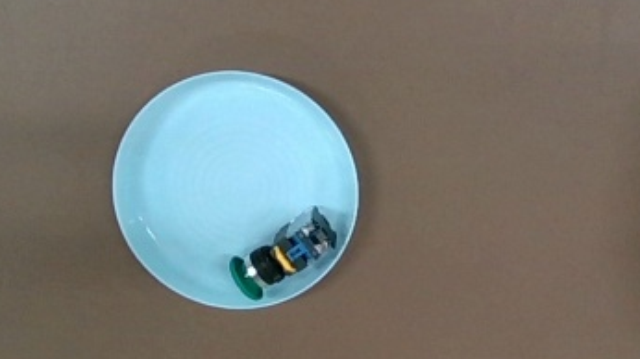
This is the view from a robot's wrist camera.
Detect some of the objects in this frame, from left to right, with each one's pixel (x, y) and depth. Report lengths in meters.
- light blue plate: [206, 173]; 0.556 m
- small toy figure: [311, 237]; 0.532 m

